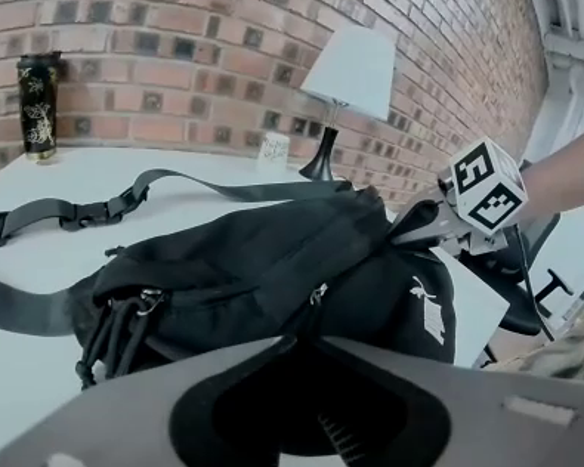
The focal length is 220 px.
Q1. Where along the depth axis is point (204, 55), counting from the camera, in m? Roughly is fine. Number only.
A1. 0.39

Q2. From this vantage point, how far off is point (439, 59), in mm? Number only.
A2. 627

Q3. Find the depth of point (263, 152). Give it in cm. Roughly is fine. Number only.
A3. 46

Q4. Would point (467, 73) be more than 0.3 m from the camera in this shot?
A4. Yes

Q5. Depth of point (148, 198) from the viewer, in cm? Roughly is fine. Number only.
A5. 27

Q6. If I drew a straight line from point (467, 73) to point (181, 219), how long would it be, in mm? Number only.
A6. 1278

